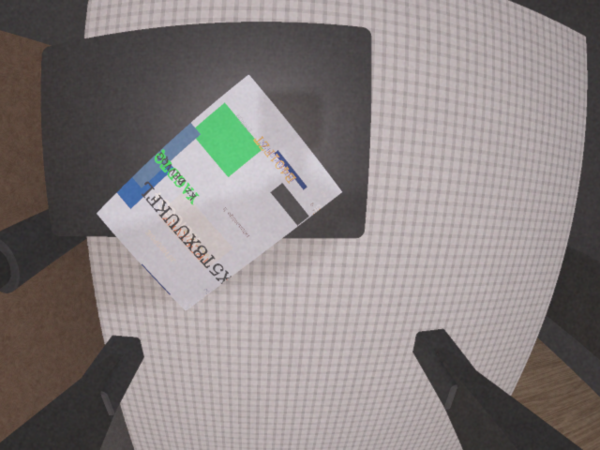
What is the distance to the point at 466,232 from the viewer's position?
43.0 cm

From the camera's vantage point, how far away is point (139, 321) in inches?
16.62

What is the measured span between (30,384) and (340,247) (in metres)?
0.808

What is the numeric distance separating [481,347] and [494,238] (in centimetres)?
18.9

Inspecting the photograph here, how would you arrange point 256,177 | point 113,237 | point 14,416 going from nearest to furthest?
point 256,177 → point 113,237 → point 14,416

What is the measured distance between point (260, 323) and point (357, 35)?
1.230 feet

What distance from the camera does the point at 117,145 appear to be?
356mm

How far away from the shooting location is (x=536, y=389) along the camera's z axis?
1.136 meters

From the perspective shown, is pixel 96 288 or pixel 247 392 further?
pixel 247 392

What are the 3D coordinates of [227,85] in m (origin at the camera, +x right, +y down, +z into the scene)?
(-0.078, -0.153, 0.352)

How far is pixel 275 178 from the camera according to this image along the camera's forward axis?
351 mm

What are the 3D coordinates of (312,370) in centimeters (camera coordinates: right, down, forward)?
(2.1, 20.9, 46.7)

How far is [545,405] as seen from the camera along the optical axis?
103.5 cm

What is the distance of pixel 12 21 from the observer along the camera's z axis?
94.2cm

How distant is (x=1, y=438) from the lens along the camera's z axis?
441 millimetres

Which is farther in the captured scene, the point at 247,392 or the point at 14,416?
the point at 14,416

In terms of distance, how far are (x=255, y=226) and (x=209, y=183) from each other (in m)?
0.066

